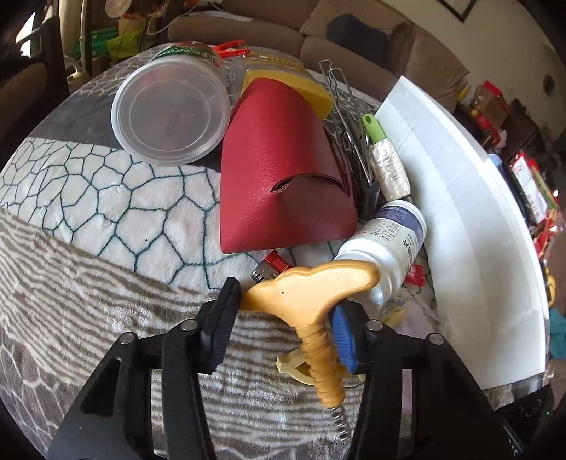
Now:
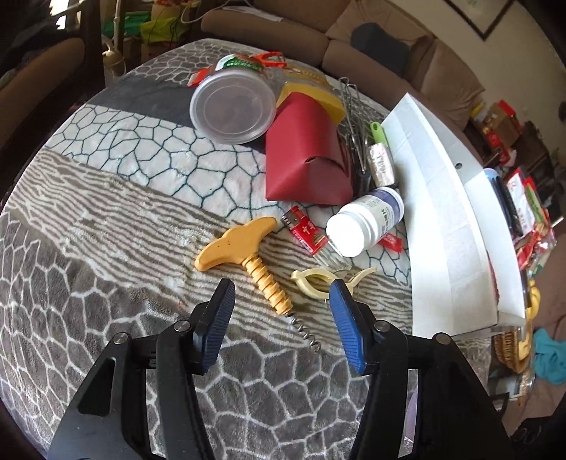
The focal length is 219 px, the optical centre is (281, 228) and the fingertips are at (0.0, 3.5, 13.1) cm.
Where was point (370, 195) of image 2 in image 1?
[383, 219]
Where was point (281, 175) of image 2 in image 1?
[241, 212]
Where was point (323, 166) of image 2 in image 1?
[309, 188]
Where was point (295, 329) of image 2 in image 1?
[288, 426]
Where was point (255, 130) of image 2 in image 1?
[206, 142]
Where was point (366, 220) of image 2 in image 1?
[383, 264]
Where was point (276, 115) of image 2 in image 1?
[233, 115]
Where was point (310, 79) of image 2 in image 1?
[282, 65]
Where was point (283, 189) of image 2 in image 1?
[245, 234]
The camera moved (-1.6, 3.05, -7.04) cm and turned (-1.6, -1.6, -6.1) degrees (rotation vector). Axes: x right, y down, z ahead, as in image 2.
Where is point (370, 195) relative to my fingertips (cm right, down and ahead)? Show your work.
Same point in image 1: (383, 219)
Lens distortion: too large to triangulate
Depth by eye ≈ 20.4 cm
Right of the camera ≈ 8.9 cm
Down from the camera ≈ -3.2 cm
From the fingertips = (right, down, depth) − fingertips = (8.9, -3.2, 20.4) − (0.0, 3.5, 13.1) = (8.9, -6.7, 7.3) cm
Between the fingers? no
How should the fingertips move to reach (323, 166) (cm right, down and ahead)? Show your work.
Same point in image 1: (309, 188)
Lens distortion: too large to triangulate
Depth by eye ≈ 16.1 cm
Right of the camera ≈ 3.2 cm
Down from the camera ≈ -4.7 cm
From the fingertips = (right, down, depth) − fingertips = (3.2, -4.7, 16.1) − (0.0, 3.5, 13.1) = (3.2, -8.2, 3.0) cm
Between the fingers? no
